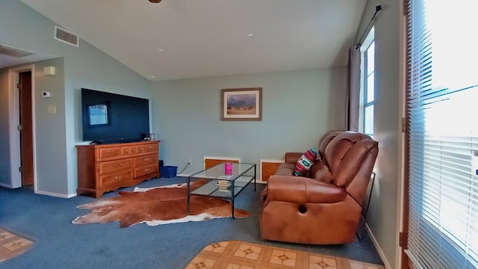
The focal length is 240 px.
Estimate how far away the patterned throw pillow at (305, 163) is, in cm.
297.9
